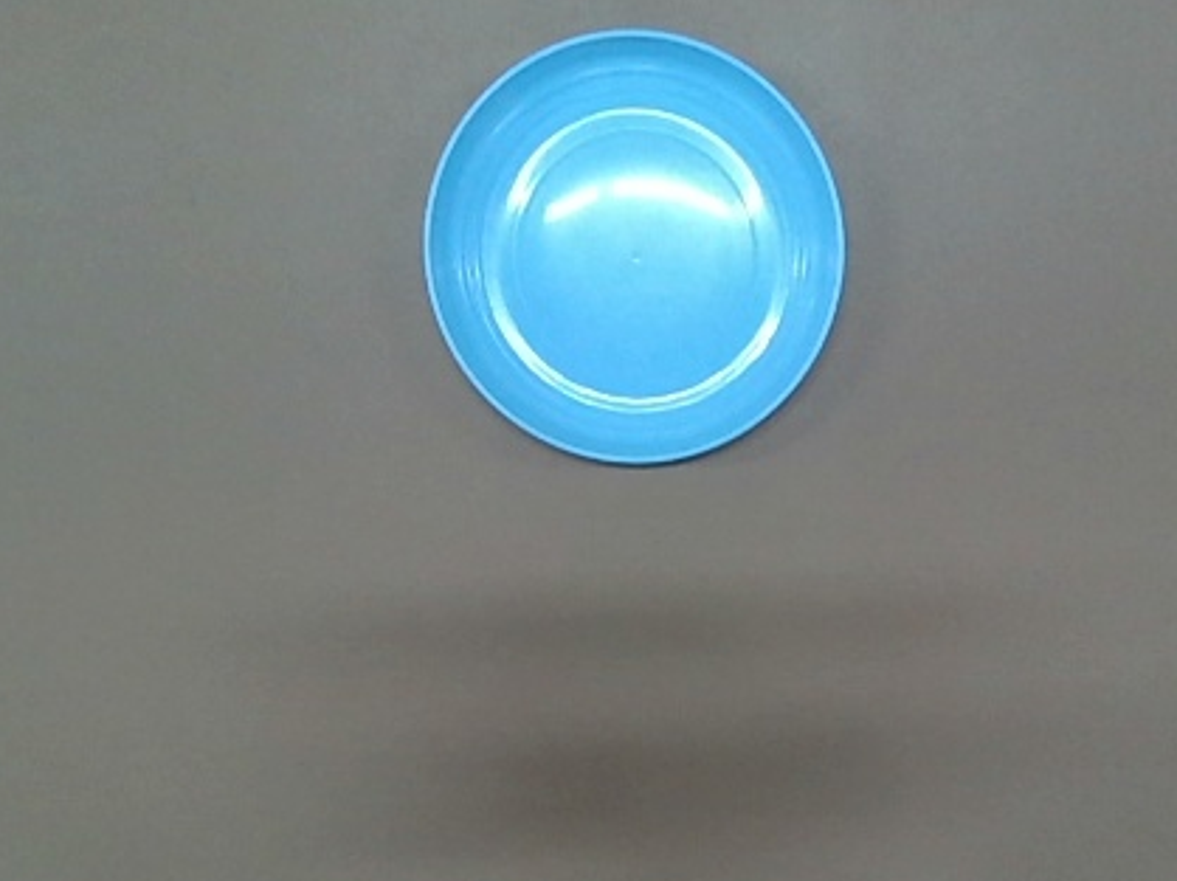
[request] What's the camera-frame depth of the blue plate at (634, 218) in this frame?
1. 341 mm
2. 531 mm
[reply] 2
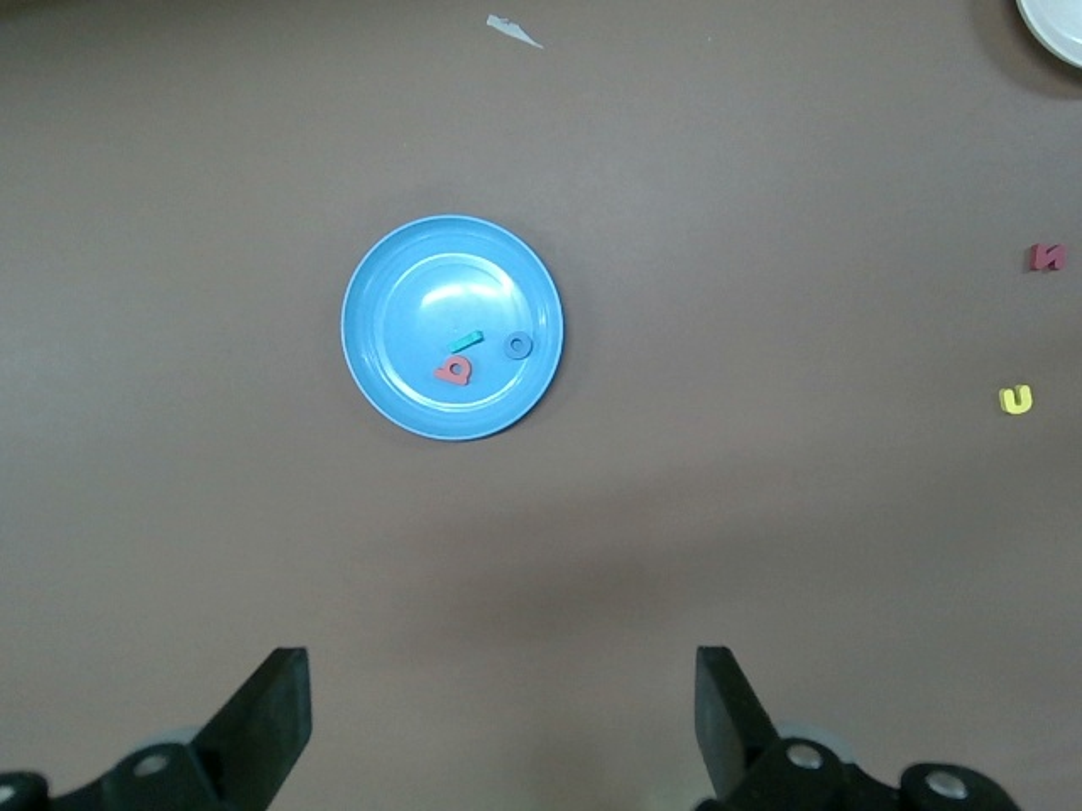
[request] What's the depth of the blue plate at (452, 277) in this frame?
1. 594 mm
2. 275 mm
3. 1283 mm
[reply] 1
